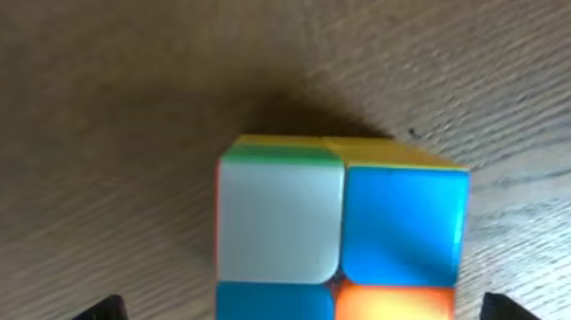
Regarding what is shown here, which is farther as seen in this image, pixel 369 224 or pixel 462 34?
pixel 462 34

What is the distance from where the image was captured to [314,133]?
13.4 centimetres

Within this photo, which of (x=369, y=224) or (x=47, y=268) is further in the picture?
(x=47, y=268)

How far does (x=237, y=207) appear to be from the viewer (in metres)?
0.085

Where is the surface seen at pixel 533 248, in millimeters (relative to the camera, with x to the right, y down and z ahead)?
(79, 28, 140)

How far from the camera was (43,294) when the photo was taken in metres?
0.141

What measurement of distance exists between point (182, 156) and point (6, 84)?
0.184ft

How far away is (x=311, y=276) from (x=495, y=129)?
82 millimetres

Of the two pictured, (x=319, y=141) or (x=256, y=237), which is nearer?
(x=256, y=237)

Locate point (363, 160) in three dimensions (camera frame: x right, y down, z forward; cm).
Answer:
(1.6, 0.0, 8.9)

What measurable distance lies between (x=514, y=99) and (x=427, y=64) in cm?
2.9

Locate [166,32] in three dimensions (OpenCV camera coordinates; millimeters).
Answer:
(-35, -37, 130)

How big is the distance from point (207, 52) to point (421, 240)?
81mm

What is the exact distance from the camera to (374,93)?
133 mm

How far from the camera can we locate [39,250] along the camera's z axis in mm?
139

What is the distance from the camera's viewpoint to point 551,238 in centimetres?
13.9

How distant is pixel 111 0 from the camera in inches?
5.06

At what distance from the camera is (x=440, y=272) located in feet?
0.289

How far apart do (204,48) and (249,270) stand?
71 mm

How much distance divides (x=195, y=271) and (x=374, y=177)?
7.8 centimetres

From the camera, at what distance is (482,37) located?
130 millimetres
